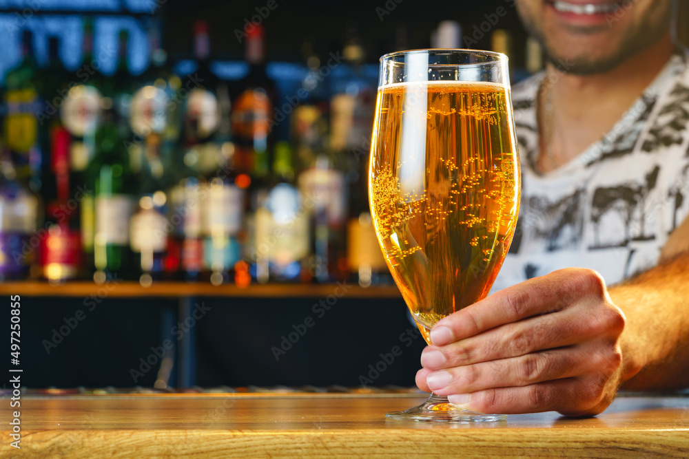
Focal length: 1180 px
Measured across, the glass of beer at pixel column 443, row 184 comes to 0.07 meters.
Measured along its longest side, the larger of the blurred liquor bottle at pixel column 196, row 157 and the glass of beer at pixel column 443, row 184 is the blurred liquor bottle.
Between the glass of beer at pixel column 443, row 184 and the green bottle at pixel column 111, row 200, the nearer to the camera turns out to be the glass of beer.
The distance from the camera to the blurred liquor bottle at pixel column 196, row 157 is 1.45 meters.
